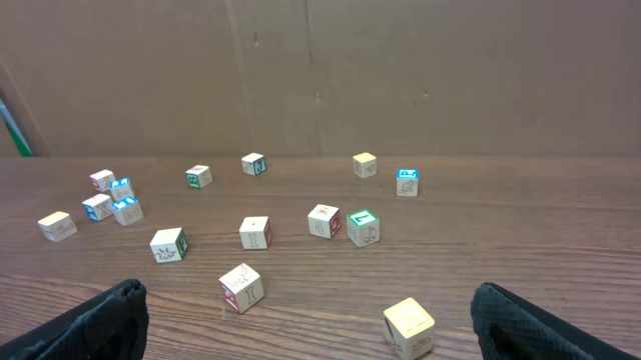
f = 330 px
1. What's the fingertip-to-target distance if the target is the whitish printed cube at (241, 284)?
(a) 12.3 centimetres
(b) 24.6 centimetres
b
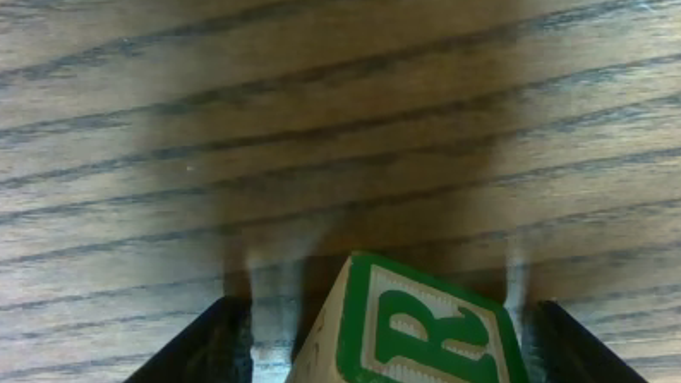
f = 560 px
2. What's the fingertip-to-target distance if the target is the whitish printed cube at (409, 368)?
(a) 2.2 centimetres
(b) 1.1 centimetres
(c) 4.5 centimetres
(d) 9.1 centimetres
a
